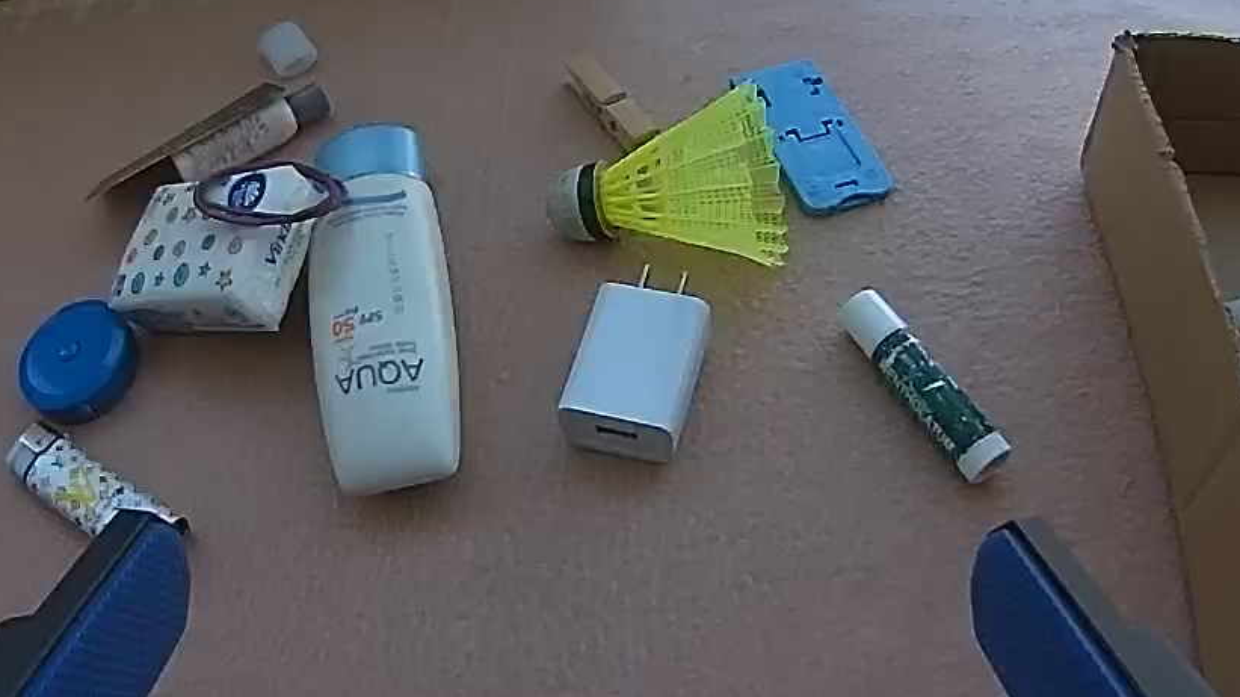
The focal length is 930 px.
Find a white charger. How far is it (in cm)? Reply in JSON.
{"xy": [642, 351], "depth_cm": 26.8}
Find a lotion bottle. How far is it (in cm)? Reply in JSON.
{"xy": [382, 297], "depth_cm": 28.7}
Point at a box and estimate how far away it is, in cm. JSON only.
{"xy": [189, 275], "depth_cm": 29.3}
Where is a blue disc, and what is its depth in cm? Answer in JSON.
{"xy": [80, 359], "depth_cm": 30.0}
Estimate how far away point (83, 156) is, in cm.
39.9
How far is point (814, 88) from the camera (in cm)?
35.7
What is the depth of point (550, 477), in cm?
26.8
